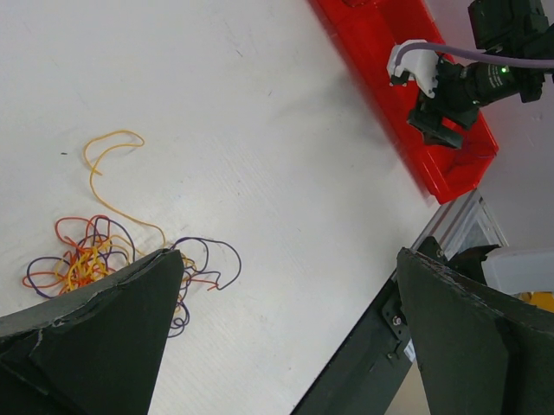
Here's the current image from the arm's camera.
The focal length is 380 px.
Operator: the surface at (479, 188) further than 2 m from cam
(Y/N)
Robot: N
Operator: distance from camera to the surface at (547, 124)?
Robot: roughly 0.64 m
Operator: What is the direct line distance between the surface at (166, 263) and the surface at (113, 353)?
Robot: roughly 0.04 m
